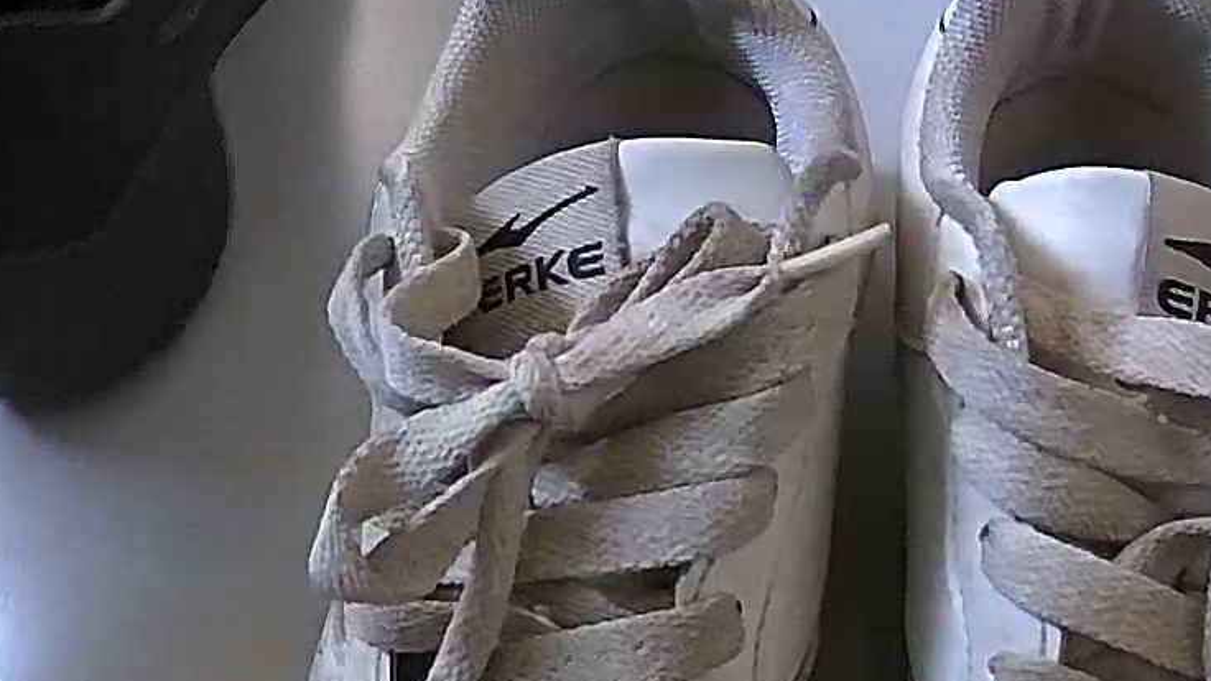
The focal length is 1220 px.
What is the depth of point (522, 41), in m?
0.24
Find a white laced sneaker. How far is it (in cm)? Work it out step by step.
Position in the image: (593, 319)
Edge pixels: (374, 427), (832, 482)
Span in pixels = √((832 - 374)² + (482 - 427)²) = 461 px
Real span ≈ 6.6 cm
Depth = focal length × real span / span in pixels = 1220 × 6.6 / 461 = 17.5 cm
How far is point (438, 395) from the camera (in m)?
0.17
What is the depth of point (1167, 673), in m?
0.15
